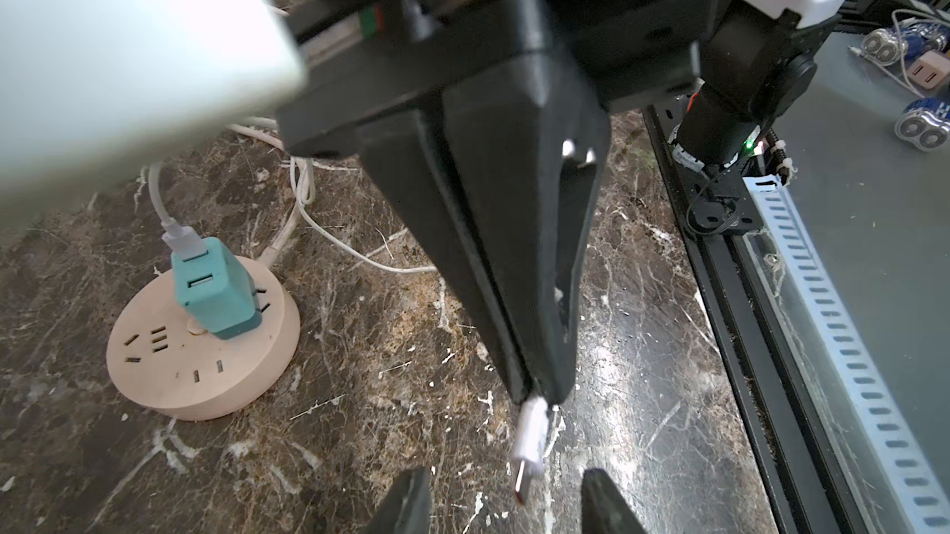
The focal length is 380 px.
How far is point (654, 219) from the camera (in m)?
0.36
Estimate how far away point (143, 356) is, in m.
0.23
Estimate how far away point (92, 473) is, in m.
0.22
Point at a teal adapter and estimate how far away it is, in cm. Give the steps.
Location: (212, 280)
Edges: (198, 256), (236, 335)
Apparent size = √((236 − 198)² + (335 − 256)²) = 88 px
Real size ≈ 4.9 cm
Distance from the camera = focal length × real size ÷ apparent size = 380 × 4.9 ÷ 88 = 21.2 cm
